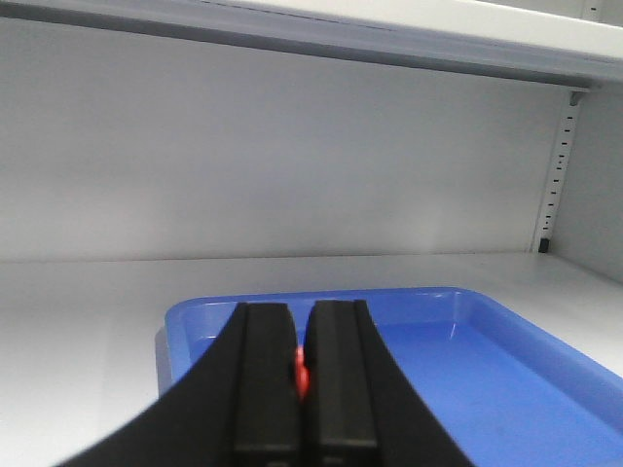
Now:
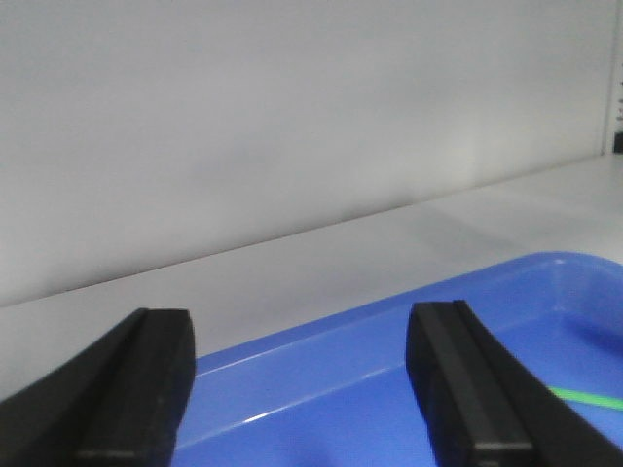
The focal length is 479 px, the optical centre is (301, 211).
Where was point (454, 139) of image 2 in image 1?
[422, 215]
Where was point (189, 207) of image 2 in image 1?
[239, 218]
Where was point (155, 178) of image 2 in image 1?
[224, 194]
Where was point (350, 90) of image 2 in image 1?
[360, 167]
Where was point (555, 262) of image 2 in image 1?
[455, 292]
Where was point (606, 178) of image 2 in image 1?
[523, 266]
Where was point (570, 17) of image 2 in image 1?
[516, 153]
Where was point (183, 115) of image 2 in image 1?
[252, 159]
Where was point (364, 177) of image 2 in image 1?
[357, 226]
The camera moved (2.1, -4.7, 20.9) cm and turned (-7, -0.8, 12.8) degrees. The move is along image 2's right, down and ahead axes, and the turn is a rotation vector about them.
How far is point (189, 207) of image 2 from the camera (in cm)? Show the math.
Match in image 1: (239, 218)
Lens distortion: small
Without the rotation = (239, 218) rotated by (7, 0.8, -12.8) degrees = (242, 173)
Shift in x = 242 - 189 = 53 px
Pixels from centre = 242 - 301 = -59 px
Depth = (focal length · move right - pixels from centre · move ahead) / shift = (479 · 2.1 - (-59) · 20.9) / 53 = (1005.9 - (-1233.1)) / 53 = 2239 / 53 = 42.2 cm
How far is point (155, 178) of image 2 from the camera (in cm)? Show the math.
Match in image 1: (224, 194)
Lens distortion: small
Without the rotation = (224, 194) rotated by (7, 0.8, -12.8) degrees = (222, 152)
Shift in x = 222 - 155 = 67 px
Pixels from centre = 222 - 301 = -79 px
Depth = (focal length · move right - pixels from centre · move ahead) / shift = (479 · 2.1 - (-79) · 20.9) / 67 = (1005.9 - (-1651.1)) / 67 = 2657 / 67 = 39.7 cm
